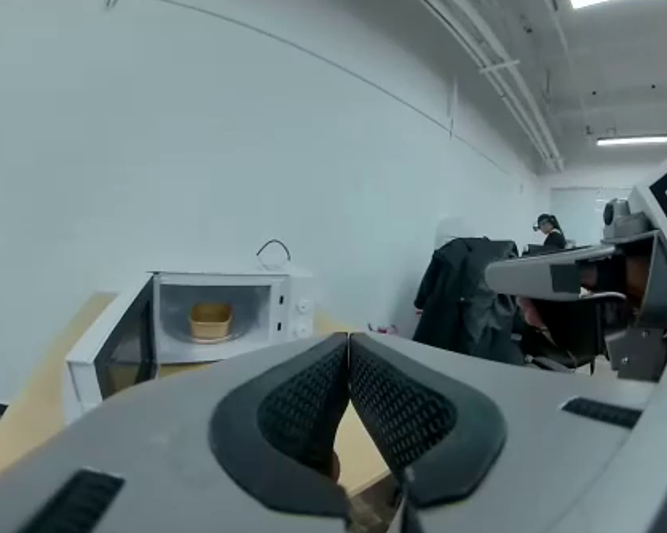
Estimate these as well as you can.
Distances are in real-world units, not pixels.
Q: Checking: how far is the point at (402,96) from the point at (511,58)? Answer in a sentence.
A: The point at (402,96) and the point at (511,58) sit about 1.18 m from each other.
Q: Answer this for the image: the point at (165,114) closer to the camera than the point at (402,96)? True or false?
A: True.
Q: Looking at this photo, is the point at (238,138) farther from the camera than the point at (511,58)? True or false?
A: False.
Q: Judging by depth only, is the point at (541,126) nearer to the viewer than the point at (375,181)? True or false?
A: False.
